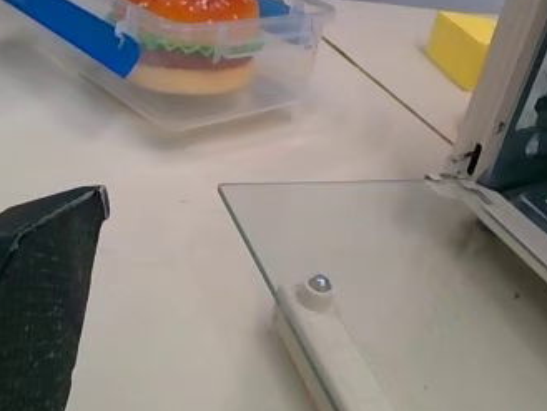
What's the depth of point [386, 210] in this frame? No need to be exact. 38 centimetres
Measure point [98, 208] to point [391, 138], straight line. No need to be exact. 39 centimetres
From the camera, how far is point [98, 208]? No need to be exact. 10 centimetres
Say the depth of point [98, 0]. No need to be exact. 36 centimetres
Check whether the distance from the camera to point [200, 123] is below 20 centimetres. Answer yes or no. no
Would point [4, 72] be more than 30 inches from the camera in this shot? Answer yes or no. no
